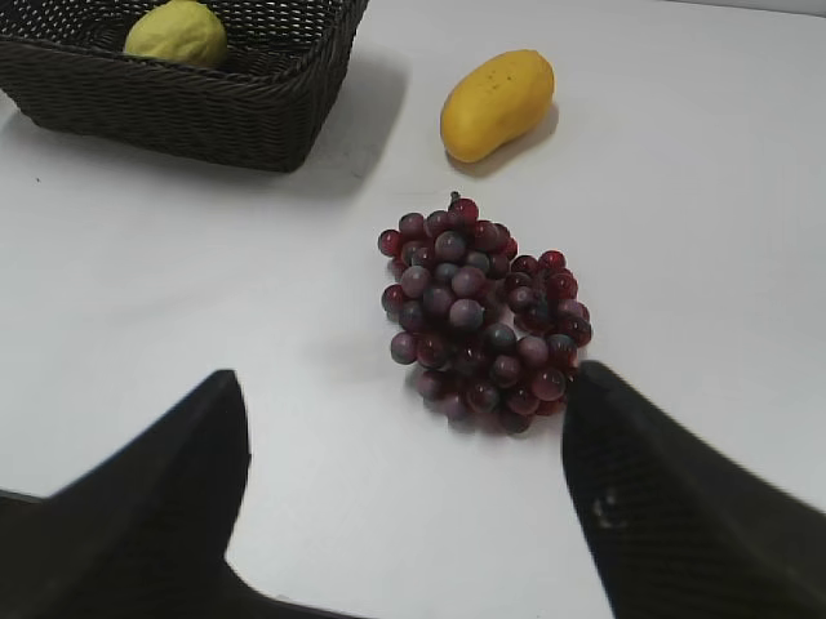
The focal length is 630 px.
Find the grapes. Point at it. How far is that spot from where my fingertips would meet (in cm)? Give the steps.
Where the fingertips would meet: at (409, 418), depth ≈ 12.1 cm
Grapes: at (480, 314), depth ≈ 33.2 cm
Forward = object depth − fingertip depth = 33.2 − 12.1 = 21.1 cm
Right of the fingertips ≈ 3.5 cm
Down from the fingertips ≈ -1.1 cm
Straight-line distance = √(forward² + right² + down²) = √(21.1² + 3.5² + (-1.1)²) = 21.4 cm
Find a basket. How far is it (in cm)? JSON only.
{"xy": [195, 108], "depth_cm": 43.7}
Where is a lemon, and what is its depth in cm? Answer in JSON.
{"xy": [176, 31], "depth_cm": 49.7}
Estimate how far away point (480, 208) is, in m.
0.453
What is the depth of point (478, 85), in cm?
45.8
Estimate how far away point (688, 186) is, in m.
0.444
